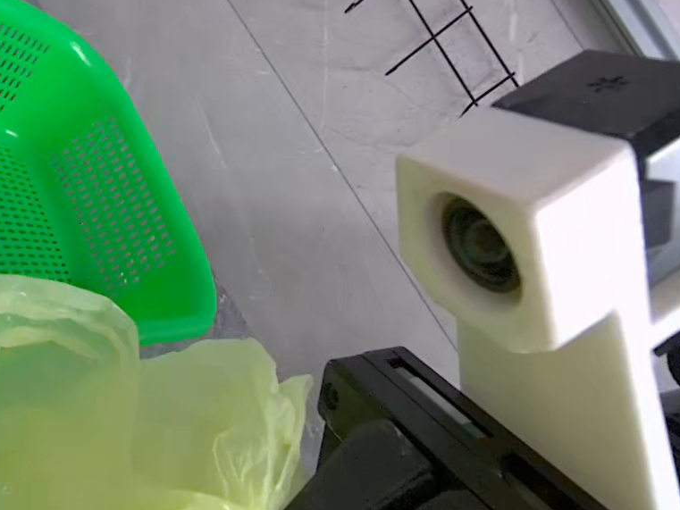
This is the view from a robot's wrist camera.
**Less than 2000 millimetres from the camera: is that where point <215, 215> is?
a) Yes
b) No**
a

